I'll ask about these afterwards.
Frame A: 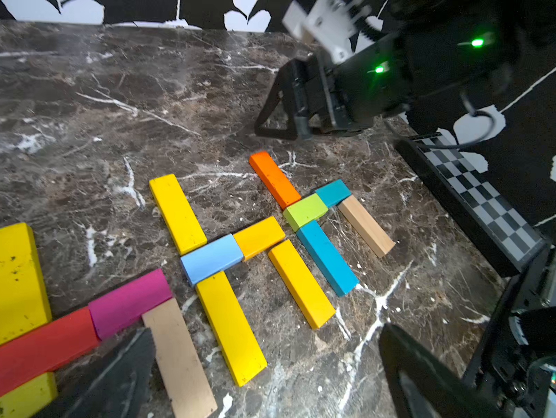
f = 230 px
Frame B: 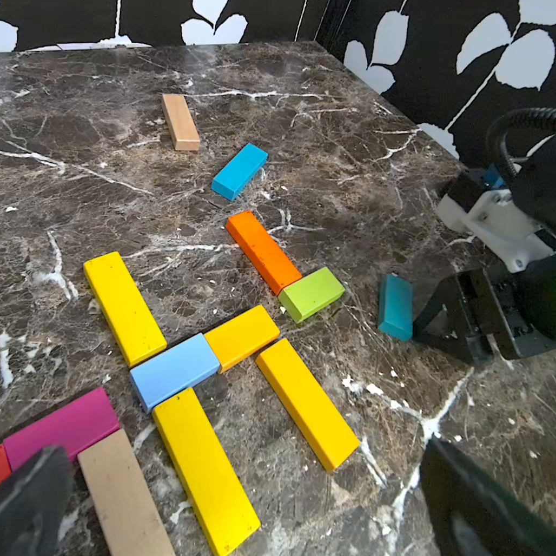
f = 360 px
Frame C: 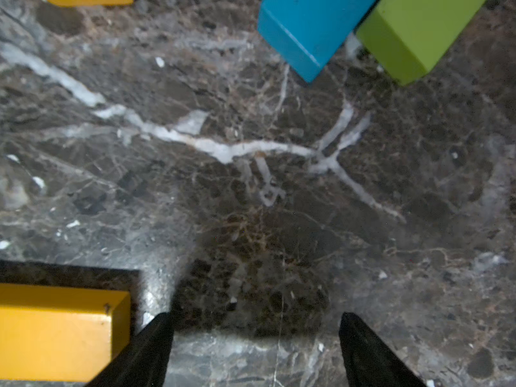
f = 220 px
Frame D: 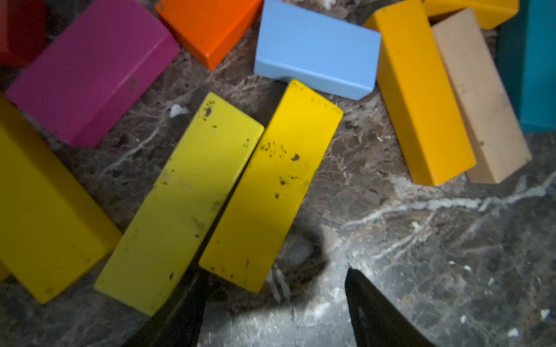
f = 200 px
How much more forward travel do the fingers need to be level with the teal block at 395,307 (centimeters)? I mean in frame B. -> 23.5 centimeters forward.
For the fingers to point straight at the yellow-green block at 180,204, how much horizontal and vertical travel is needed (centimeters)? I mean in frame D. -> The offset is 4.0 centimeters left and 3.7 centimeters up.
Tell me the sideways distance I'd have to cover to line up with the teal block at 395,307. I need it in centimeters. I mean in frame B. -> 15.4 centimeters right to line up with the teal block at 395,307.
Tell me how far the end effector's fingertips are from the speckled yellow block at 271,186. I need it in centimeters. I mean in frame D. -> It's 4.3 centimeters.
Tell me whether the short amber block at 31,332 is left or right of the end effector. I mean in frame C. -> Should be left.
